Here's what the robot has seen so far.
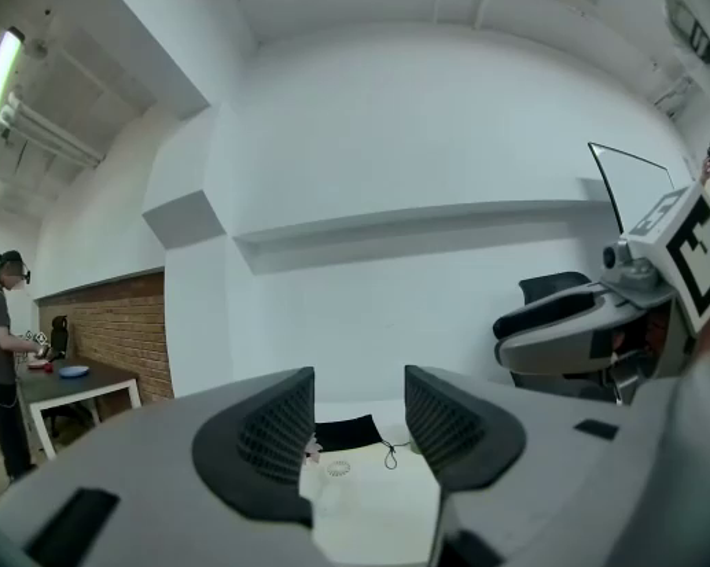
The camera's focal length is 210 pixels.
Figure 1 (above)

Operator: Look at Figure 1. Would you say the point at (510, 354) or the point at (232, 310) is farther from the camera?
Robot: the point at (232, 310)
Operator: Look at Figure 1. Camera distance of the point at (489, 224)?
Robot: 82 cm
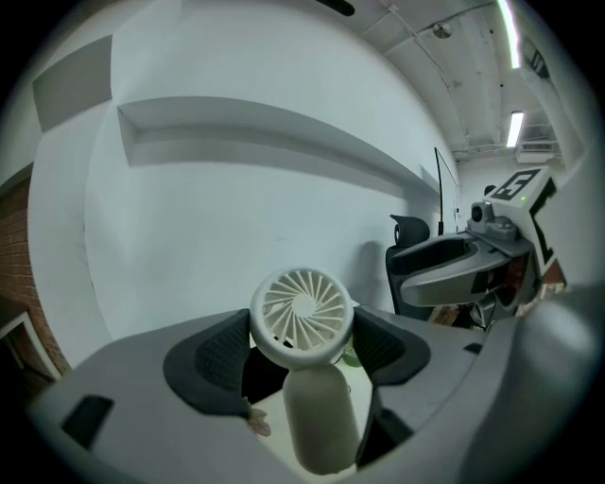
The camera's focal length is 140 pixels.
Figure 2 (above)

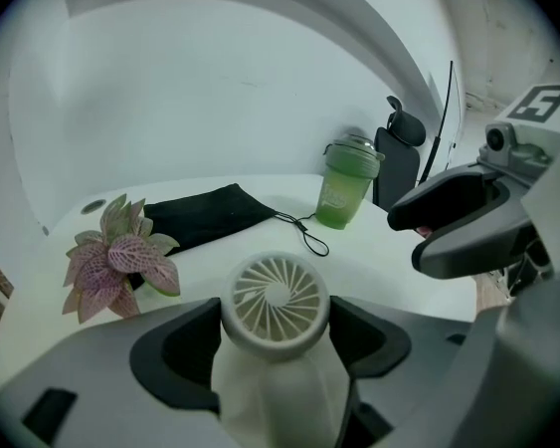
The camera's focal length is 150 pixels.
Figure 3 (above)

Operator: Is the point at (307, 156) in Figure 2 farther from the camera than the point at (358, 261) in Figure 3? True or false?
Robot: true
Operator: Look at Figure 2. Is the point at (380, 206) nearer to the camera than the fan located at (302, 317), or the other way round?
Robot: the fan located at (302, 317)
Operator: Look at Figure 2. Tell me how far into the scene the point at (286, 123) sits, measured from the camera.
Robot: 43 cm
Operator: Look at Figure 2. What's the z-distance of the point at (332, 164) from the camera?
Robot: 65 cm
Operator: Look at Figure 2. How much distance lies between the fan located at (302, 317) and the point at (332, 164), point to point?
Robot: 73 cm
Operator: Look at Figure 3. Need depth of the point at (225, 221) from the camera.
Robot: 22 cm
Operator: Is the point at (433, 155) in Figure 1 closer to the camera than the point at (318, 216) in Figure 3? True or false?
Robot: false
